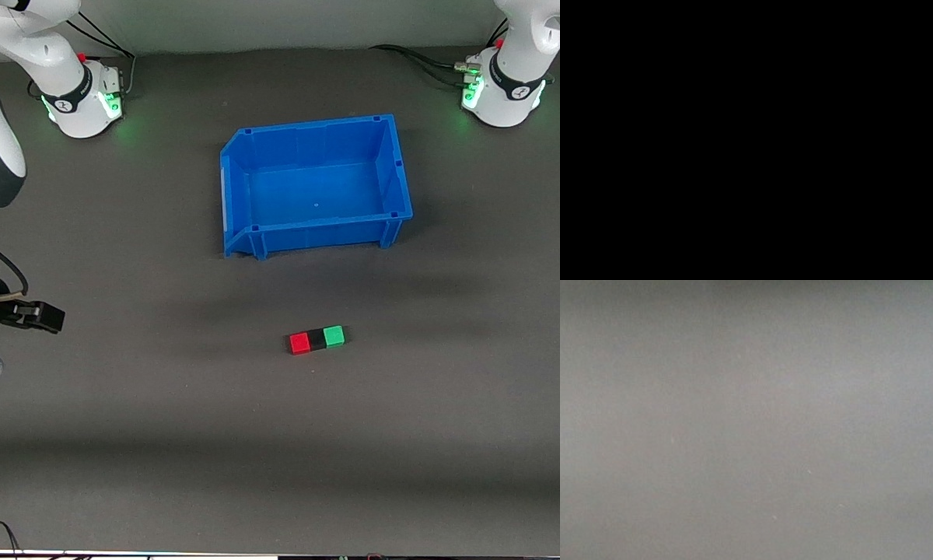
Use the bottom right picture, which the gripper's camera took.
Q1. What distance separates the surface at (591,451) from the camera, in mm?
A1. 474 mm.

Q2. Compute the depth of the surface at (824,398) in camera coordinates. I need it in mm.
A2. 512 mm.

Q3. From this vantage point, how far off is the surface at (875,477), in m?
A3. 0.530 m.

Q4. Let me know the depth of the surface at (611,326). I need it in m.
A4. 0.467 m.

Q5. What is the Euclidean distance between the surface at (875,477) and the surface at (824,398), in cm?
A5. 10.4 cm.

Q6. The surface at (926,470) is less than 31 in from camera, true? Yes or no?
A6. Yes.

